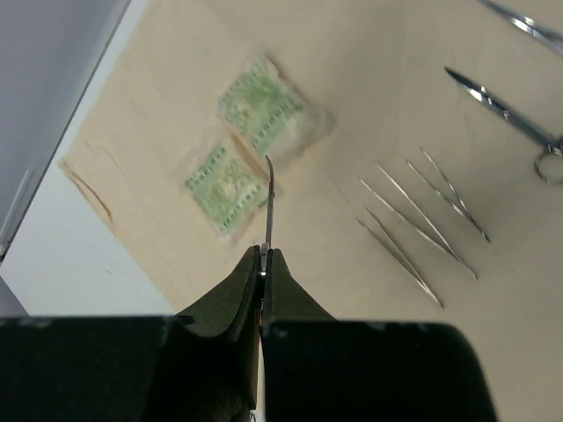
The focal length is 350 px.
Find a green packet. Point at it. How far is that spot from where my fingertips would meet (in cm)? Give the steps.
Where the fingertips would meet: at (268, 254), depth: about 14.9 cm
Green packet: at (227, 185), depth: about 37.2 cm
Ahead = object depth - fingertip depth = 37.2 - 14.9 = 22.3 cm
Right of the fingertips: about -5.1 cm
Down from the fingertips: about -4.9 cm
Straight-line distance = sqrt(ahead^2 + right^2 + down^2) = sqrt(22.3^2 + (-5.1)^2 + (-4.9)^2) = 23.4 cm
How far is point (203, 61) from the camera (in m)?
0.398
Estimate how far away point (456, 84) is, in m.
0.299
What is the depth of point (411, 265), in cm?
32.6
